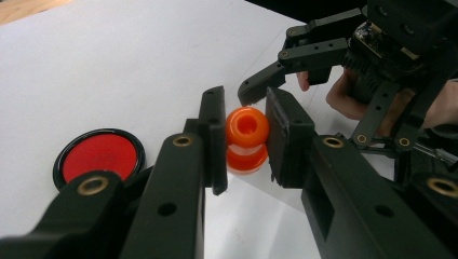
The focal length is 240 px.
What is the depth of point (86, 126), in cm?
22.4
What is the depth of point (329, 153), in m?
0.071
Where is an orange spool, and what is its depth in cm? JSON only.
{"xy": [246, 123], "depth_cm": 10.3}
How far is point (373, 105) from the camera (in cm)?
14.8
